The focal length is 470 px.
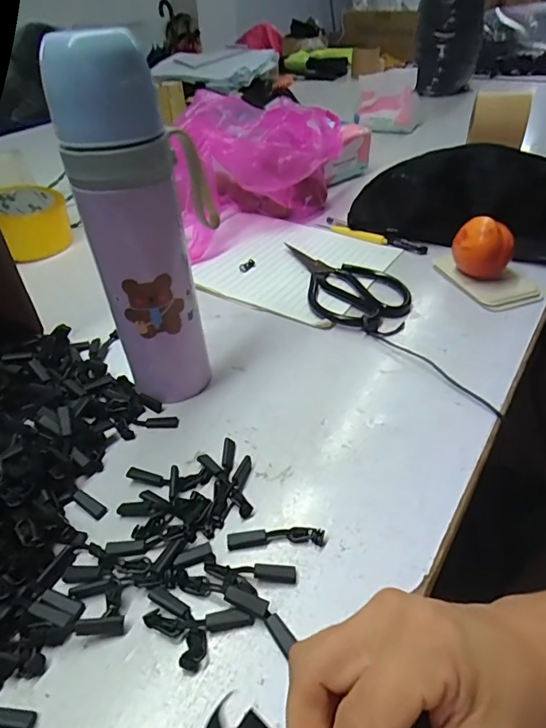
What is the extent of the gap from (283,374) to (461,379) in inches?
5.72

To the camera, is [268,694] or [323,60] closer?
[268,694]

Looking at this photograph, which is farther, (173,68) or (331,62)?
(331,62)

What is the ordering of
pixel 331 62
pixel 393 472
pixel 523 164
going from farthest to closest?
pixel 331 62, pixel 523 164, pixel 393 472

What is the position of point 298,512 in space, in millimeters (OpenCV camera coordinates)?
(16, 94, 296)

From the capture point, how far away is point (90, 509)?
30.3cm

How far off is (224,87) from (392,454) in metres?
1.12

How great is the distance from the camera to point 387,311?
452 mm

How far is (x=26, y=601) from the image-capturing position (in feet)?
0.83

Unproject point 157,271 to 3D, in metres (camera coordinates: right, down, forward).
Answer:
(-0.081, -0.065, 0.327)

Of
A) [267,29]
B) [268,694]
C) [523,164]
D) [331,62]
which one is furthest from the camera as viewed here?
[267,29]

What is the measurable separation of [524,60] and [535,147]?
238 mm

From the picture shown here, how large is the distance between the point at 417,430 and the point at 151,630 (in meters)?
0.22

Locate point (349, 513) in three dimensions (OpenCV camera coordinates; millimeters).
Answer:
(48, 94, 295)

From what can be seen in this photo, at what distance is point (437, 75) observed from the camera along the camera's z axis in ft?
3.75

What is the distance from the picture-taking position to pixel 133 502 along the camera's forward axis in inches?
11.96

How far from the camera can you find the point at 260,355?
1.390ft

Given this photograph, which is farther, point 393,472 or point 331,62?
point 331,62

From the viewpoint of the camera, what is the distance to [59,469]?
31.4 cm

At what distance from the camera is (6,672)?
0.23 metres

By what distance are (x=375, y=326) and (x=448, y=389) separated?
95mm

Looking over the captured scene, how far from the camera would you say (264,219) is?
0.64 m

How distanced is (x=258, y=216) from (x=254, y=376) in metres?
0.32
